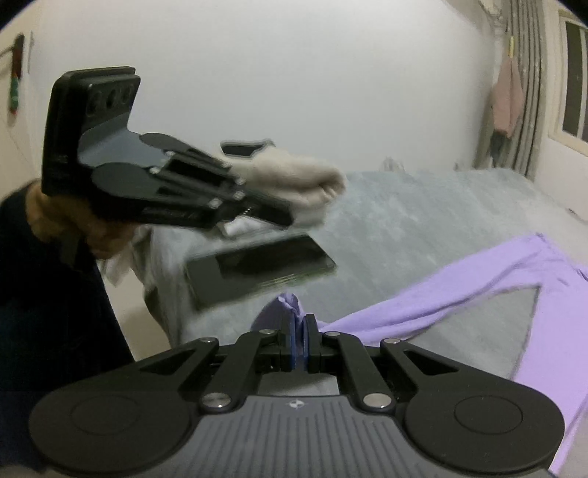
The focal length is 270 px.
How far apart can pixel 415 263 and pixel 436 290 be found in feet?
0.201

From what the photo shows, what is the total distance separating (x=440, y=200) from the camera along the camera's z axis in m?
0.596

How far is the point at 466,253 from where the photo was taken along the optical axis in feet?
1.297

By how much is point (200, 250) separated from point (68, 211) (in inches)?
7.88

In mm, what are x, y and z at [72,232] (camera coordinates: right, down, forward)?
(-184, -17, 169)

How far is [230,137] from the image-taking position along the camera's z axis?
3.666ft

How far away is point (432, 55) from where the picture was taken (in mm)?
1328

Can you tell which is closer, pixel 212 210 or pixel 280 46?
pixel 212 210

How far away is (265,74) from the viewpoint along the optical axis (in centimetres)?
101.2

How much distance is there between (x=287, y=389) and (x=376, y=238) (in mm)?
278

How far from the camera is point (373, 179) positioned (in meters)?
0.655

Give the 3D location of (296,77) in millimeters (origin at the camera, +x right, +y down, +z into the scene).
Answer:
(-1, -809, 1083)

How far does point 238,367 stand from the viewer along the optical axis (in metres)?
0.077

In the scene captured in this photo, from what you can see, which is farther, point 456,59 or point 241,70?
point 456,59

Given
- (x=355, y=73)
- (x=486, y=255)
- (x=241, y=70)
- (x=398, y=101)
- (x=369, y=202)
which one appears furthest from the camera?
(x=398, y=101)

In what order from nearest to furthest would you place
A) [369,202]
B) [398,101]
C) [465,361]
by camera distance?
[465,361]
[369,202]
[398,101]

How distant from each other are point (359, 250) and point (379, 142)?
1.403m

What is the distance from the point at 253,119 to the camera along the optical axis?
111.7 centimetres

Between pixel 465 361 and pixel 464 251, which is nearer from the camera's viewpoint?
pixel 465 361

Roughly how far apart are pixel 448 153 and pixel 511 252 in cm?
193.3

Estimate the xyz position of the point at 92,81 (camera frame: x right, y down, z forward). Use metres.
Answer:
(-0.130, -0.110, 0.112)

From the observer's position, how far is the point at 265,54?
3.127 feet

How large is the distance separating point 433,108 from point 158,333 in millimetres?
2135
